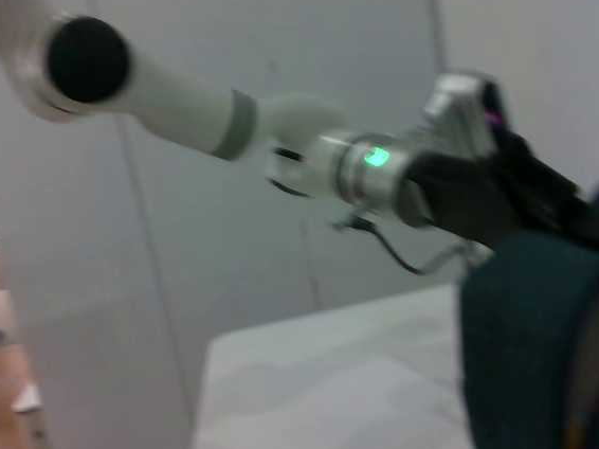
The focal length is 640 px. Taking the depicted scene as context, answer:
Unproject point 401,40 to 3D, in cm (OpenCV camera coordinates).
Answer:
(22.0, -39.6, 138.7)

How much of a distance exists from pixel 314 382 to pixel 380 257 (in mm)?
890

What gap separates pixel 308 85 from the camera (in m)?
1.415

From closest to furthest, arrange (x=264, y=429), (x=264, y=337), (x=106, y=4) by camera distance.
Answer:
(x=264, y=429)
(x=264, y=337)
(x=106, y=4)

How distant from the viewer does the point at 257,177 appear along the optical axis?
1465mm

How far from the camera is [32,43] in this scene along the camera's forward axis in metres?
0.453

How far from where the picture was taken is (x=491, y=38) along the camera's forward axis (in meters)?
1.151

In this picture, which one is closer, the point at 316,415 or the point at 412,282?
the point at 316,415

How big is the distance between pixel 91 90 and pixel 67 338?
1.213m

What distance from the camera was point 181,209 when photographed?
58.38 inches

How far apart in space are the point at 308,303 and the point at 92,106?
1.103 metres

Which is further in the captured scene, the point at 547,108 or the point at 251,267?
the point at 251,267

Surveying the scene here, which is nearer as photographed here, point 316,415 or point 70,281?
point 316,415

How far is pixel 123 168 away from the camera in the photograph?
4.803ft

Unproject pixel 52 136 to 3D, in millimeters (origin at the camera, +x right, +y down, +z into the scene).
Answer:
(-550, -197, 1446)

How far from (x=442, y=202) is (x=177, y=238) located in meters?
1.132

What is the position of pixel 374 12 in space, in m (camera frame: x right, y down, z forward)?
(0.159, -0.454, 1.377)

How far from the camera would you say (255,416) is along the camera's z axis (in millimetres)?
583

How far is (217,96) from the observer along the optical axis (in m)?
0.539

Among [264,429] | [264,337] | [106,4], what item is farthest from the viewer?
[106,4]

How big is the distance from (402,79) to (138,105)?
1001mm

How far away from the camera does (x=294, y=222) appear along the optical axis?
1.486 meters

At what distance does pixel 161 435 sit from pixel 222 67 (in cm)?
91.1
